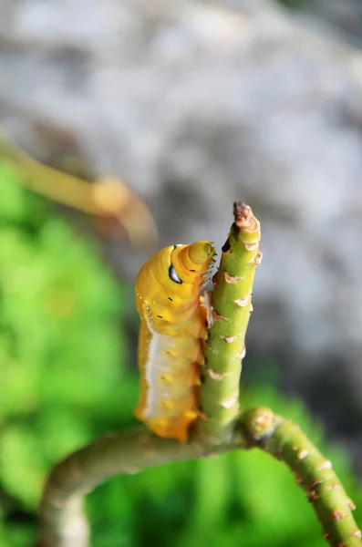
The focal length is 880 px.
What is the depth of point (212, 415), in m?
0.233
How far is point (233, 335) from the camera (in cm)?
21.1
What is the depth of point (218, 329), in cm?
21.1
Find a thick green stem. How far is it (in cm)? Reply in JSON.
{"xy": [229, 326], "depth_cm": 20.9}
